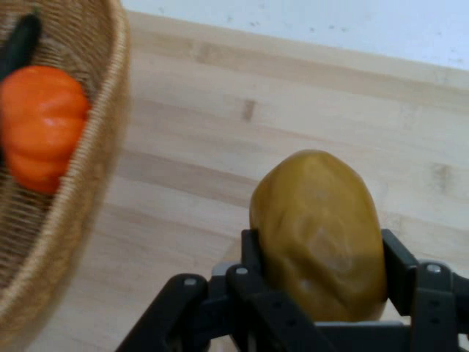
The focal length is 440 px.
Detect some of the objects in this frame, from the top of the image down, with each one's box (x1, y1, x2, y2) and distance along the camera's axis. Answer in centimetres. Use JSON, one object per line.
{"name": "woven wicker basket", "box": [0, 0, 129, 346], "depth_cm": 27.1}
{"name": "dark green cucumber", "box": [0, 12, 42, 82], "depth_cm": 36.3}
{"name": "orange pumpkin", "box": [0, 66, 90, 194], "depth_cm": 27.4}

